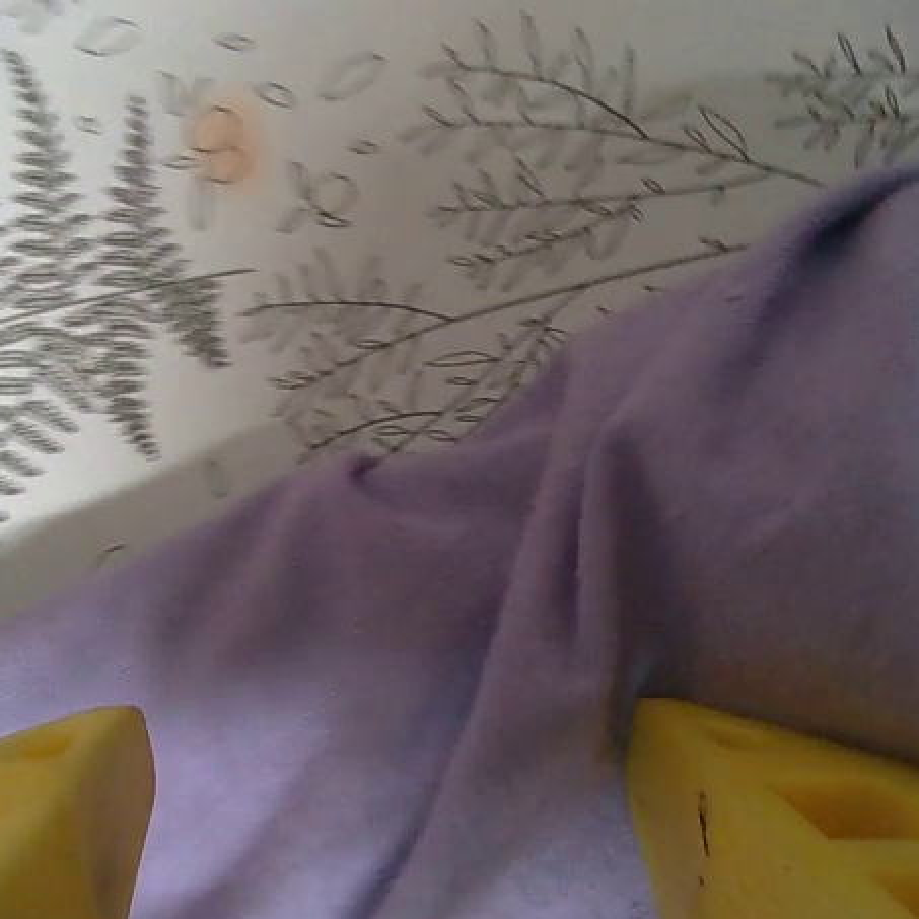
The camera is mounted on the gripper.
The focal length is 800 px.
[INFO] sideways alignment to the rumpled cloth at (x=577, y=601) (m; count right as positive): 0.023
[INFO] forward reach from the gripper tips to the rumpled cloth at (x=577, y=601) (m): 0.010
